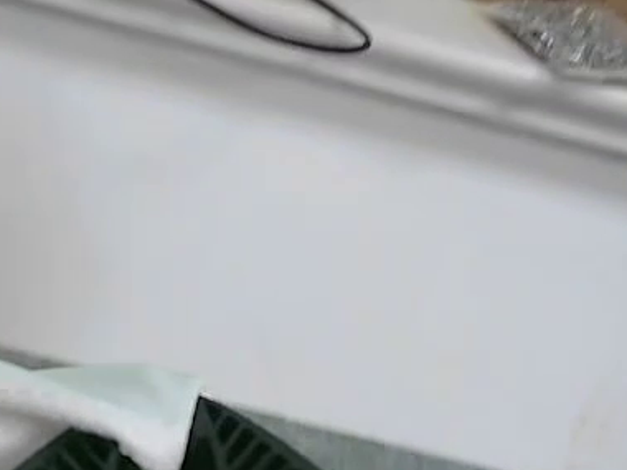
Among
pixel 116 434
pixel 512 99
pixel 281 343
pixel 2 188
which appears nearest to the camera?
pixel 116 434

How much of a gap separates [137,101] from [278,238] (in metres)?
0.111

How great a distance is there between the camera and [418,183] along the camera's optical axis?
0.409 meters

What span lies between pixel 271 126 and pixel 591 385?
0.261 m

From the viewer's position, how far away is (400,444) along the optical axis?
519mm

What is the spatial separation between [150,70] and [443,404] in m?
0.284

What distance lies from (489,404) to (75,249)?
282 millimetres

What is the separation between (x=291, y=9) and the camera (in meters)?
0.351

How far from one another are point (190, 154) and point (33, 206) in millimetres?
104

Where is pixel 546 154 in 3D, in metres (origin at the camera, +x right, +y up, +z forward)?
(0.116, 0.040, 0.393)

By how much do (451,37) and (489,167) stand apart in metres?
0.073

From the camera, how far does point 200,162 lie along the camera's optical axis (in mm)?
406

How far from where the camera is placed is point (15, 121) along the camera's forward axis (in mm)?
397

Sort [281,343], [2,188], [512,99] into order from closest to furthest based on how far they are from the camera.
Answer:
[512,99]
[2,188]
[281,343]

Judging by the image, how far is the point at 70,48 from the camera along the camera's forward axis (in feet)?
1.212

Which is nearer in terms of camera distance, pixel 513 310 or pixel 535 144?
pixel 535 144

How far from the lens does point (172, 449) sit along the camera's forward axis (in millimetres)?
115

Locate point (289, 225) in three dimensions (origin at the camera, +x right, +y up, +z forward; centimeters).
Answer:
(-1.4, 0.6, 42.8)

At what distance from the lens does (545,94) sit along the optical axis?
1.217ft

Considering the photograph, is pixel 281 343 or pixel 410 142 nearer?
pixel 410 142

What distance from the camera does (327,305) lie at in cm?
45.9

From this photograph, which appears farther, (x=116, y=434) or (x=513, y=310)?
(x=513, y=310)

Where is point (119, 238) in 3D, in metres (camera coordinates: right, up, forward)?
(-0.115, -0.002, 0.438)
